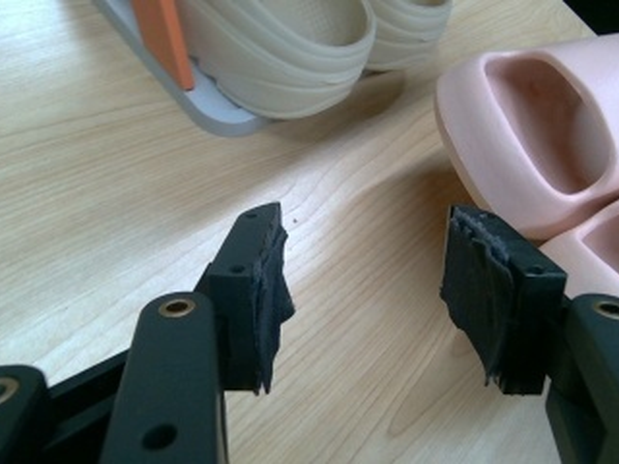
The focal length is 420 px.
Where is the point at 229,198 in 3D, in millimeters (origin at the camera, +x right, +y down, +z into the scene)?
(-42, -18, 222)

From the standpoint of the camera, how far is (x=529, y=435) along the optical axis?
0.221m

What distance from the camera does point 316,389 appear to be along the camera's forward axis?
0.193 metres

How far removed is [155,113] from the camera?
23.0 centimetres

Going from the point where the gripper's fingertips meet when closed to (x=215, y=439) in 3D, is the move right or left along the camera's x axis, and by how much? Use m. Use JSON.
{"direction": "left", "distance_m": 0.024}

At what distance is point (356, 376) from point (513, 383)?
5.14 inches

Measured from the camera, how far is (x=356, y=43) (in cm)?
21.4

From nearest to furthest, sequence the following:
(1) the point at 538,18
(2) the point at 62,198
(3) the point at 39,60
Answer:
(2) the point at 62,198
(3) the point at 39,60
(1) the point at 538,18

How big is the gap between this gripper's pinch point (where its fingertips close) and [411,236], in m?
0.150

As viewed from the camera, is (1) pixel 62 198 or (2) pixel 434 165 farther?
(2) pixel 434 165

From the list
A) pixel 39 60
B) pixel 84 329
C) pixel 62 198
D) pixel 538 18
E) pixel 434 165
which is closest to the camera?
pixel 84 329

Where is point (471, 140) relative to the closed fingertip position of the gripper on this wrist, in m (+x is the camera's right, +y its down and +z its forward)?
(0.059, -0.043, 0.075)

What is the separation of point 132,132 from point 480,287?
0.194m

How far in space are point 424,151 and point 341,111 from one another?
6.5 centimetres

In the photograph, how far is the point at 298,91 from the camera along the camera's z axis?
0.218m

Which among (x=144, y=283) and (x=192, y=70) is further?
(x=192, y=70)

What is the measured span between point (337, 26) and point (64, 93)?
150mm

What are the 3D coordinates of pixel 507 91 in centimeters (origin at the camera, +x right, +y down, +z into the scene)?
(9.8, -6.9, 20.3)

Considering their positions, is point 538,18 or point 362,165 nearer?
point 362,165

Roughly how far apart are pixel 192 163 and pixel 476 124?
5.60 inches

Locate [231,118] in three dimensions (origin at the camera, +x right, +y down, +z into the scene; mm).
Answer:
(-43, -62, 232)

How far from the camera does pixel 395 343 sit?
21.8 centimetres

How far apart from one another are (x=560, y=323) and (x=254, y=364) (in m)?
0.057

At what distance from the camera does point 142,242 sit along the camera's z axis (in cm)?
19.6

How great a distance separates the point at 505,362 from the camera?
3.08 inches

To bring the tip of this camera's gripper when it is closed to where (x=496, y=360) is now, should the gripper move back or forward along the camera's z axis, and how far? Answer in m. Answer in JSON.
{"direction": "back", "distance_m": 0.031}

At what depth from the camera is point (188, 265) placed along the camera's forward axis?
199 millimetres
